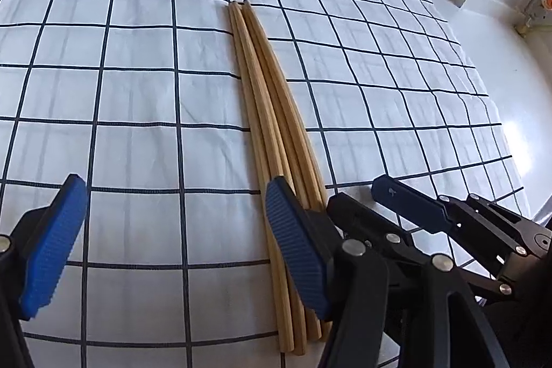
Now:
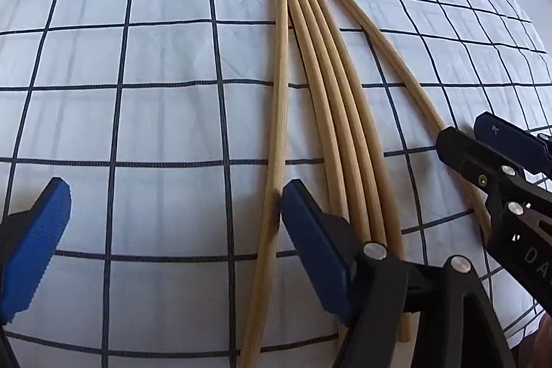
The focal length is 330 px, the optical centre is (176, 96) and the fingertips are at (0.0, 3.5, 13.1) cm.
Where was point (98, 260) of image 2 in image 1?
[76, 266]
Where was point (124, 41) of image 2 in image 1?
[99, 82]
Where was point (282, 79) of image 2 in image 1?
[230, 124]
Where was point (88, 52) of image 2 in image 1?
[67, 90]
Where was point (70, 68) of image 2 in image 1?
[52, 103]
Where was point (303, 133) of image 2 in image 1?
[245, 169]
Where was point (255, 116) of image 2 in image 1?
[206, 155]
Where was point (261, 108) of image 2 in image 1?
[212, 148]
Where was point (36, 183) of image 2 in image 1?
[24, 201]
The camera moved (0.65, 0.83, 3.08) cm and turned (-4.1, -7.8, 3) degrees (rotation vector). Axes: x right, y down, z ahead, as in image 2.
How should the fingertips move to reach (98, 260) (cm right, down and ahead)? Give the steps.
Same point in image 1: (76, 266)
Lens distortion: too large to triangulate
Estimated depth ≈ 11.3 cm
Right of the camera ≈ -3.0 cm
Down from the camera ≈ 6.3 cm
From the fingertips = (right, down, depth) - fingertips = (-3.0, 6.3, 11.3) - (0.0, 3.5, 13.1) = (-3.0, 2.8, -1.8) cm
If I closed now, would that point be between the fingertips? no
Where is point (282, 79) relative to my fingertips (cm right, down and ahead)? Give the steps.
Same point in image 1: (230, 124)
Lens distortion: small
Corrected for the turn = (230, 124) rotated by (4.1, 7.8, -3) degrees = (278, 97)
Shift in y = 97 - 79 = 18 px
Pixels from centre = 97 - 96 = 1 px
Depth = (focal length * move down - pixels from centre * move ahead) / shift = (330 * 0.83 - 1 * 3.08) / 18 = (273.9 - 3.08) / 18 = 270.82 / 18 = 15.0 cm
Right of the camera ≈ 5.0 cm
Down from the camera ≈ -0.8 cm
From the fingertips = (right, down, depth) - fingertips = (5.0, -0.8, 15.0) - (0.0, 3.5, 13.1) = (5.0, -4.3, 1.9) cm
If I closed now, would that point be between the fingertips? no
